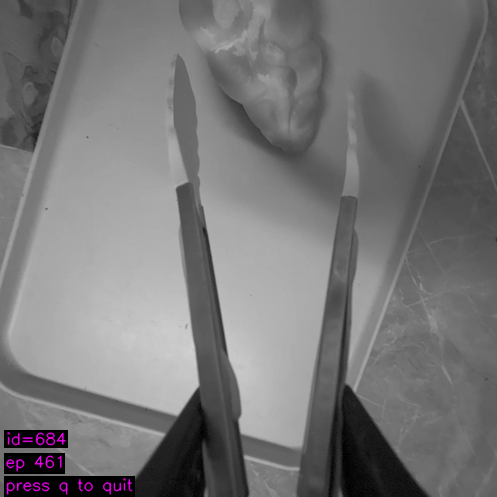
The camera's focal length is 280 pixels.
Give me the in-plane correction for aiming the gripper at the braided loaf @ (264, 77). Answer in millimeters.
left: 2 millimeters, up: 94 millimeters
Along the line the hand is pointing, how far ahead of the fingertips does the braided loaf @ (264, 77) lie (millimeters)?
roughly 134 millimeters
